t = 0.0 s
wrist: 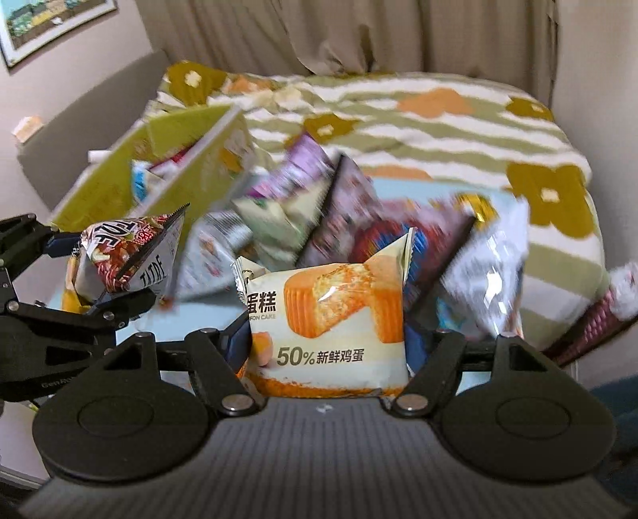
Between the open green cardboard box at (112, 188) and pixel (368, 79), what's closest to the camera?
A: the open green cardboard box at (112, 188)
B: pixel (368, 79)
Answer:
A
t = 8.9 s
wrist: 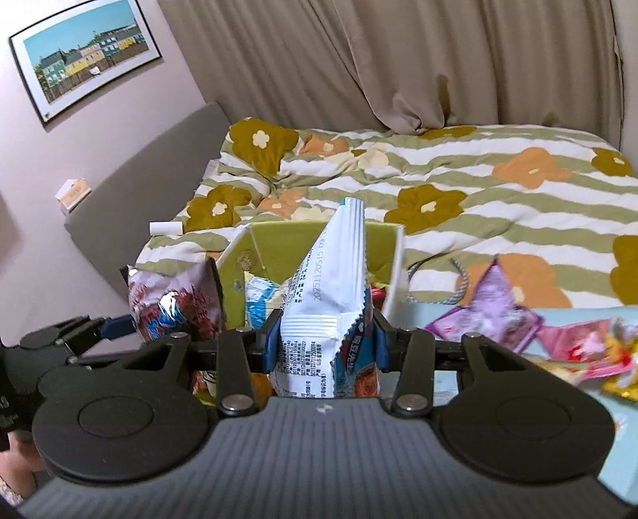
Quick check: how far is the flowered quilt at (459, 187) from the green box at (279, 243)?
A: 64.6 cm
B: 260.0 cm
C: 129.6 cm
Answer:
A
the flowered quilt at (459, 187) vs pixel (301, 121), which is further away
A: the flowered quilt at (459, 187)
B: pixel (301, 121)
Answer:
B
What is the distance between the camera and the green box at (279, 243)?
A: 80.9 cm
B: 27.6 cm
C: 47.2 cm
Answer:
C
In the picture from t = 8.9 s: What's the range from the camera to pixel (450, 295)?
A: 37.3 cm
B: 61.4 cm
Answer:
B
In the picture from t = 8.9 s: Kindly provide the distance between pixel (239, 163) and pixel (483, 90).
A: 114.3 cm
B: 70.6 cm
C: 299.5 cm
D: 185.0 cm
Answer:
A
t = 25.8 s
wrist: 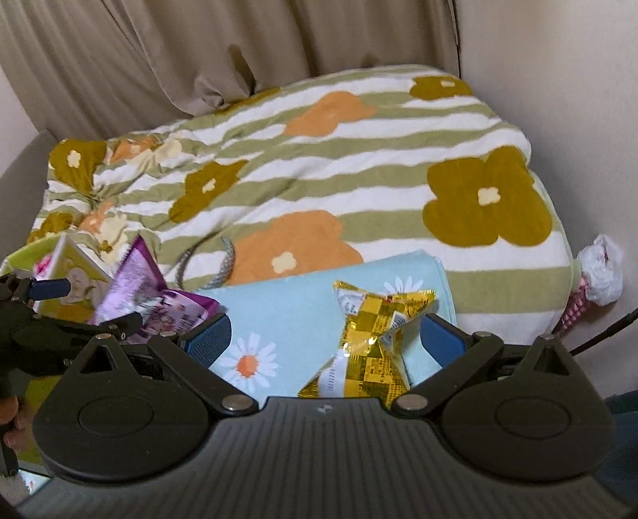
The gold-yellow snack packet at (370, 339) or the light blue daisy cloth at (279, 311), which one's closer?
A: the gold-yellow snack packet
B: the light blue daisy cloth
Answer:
A
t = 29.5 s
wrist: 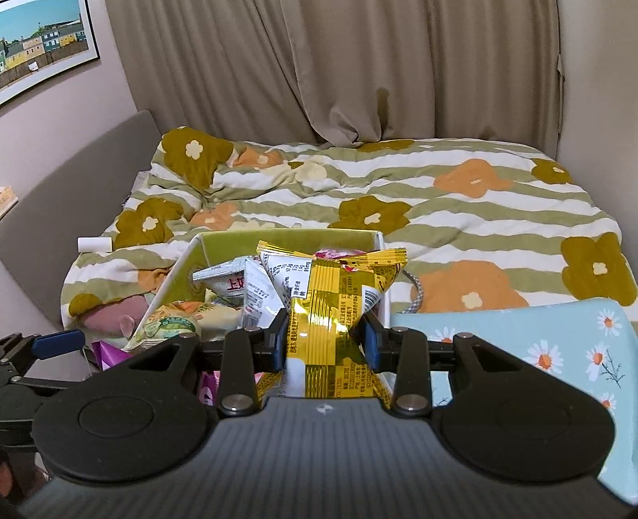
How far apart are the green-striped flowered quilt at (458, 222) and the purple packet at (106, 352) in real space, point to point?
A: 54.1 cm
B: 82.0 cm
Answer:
B
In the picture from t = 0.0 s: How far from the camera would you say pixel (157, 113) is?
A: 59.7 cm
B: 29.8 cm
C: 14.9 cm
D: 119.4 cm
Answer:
D
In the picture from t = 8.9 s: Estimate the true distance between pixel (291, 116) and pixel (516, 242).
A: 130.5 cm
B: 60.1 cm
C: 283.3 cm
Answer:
A
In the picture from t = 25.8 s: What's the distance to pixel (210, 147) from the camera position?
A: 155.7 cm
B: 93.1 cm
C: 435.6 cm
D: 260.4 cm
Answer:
B
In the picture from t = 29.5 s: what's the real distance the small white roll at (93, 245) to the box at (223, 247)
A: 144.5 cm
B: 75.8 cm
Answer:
B
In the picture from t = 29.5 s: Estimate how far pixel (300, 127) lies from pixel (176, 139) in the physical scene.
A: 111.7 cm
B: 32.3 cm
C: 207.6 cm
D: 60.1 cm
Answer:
D
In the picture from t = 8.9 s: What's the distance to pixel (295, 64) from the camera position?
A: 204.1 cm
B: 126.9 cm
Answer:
B
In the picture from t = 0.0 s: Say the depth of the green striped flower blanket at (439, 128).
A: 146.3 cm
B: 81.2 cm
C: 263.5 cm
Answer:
B
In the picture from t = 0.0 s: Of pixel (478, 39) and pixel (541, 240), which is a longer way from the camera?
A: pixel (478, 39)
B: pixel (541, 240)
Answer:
A
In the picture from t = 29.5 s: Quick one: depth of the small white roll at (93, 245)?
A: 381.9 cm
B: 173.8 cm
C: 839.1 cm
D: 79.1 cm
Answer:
D
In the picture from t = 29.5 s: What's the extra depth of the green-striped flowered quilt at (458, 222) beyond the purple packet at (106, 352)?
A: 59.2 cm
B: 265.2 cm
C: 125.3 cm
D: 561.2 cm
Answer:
A
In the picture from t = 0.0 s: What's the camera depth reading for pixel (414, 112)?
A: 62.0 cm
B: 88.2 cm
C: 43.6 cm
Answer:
B
